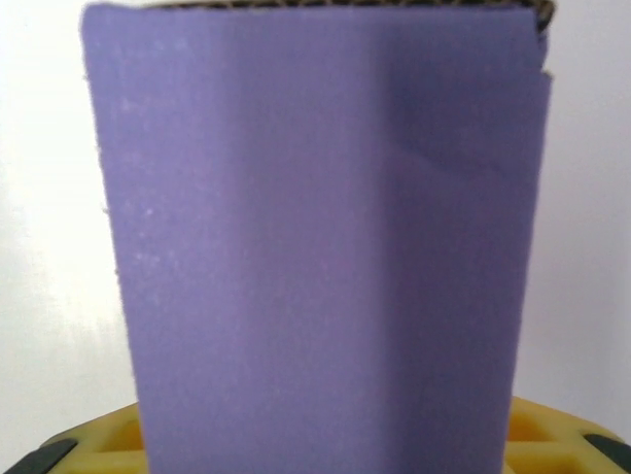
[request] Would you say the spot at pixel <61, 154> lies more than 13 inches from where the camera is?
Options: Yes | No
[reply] No
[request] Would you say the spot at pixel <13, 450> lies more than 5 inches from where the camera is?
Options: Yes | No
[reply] Yes
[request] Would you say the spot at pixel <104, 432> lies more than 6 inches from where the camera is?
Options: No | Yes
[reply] No
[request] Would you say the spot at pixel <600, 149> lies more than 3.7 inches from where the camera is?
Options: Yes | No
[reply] Yes
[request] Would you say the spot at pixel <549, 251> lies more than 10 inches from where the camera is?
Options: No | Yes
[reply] No
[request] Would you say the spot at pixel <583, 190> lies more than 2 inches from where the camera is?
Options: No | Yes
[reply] Yes
